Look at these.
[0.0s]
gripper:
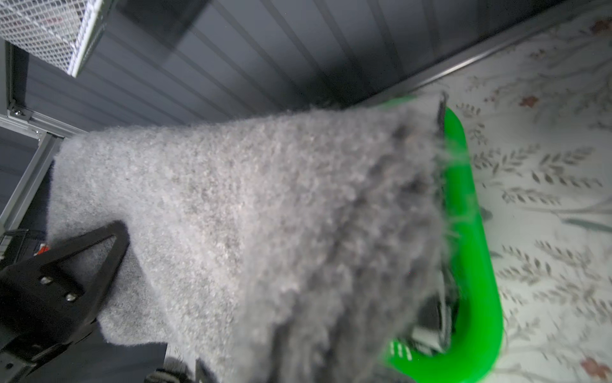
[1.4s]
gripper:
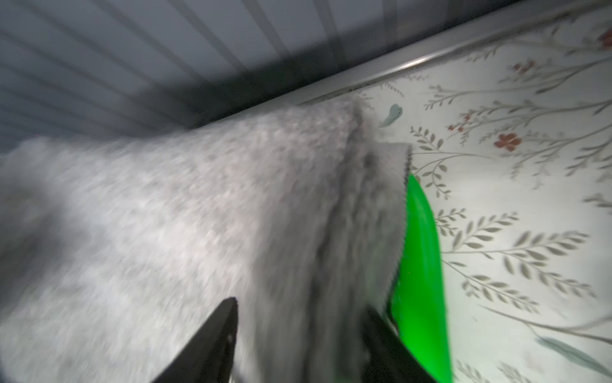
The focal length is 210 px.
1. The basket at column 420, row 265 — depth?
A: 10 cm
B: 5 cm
A
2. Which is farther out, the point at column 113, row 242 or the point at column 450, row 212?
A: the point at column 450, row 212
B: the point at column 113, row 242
A
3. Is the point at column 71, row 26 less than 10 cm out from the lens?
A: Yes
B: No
B
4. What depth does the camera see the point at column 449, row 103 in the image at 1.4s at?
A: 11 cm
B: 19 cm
B
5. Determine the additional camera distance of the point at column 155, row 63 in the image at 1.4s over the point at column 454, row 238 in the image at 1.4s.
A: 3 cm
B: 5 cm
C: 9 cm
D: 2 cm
B
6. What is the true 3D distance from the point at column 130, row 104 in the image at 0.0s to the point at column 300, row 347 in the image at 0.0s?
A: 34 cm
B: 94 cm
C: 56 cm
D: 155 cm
C
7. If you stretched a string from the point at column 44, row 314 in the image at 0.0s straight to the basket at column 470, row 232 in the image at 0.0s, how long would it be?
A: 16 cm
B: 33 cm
B
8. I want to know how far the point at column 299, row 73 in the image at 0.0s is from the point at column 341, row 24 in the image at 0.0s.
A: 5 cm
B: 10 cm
B
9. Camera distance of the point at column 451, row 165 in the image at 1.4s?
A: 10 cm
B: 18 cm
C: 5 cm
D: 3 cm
B
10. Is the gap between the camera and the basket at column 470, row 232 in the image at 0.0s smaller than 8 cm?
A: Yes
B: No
B
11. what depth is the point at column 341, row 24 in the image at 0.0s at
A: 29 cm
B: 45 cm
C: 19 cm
A
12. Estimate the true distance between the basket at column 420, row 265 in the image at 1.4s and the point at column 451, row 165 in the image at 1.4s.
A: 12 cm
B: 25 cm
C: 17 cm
A
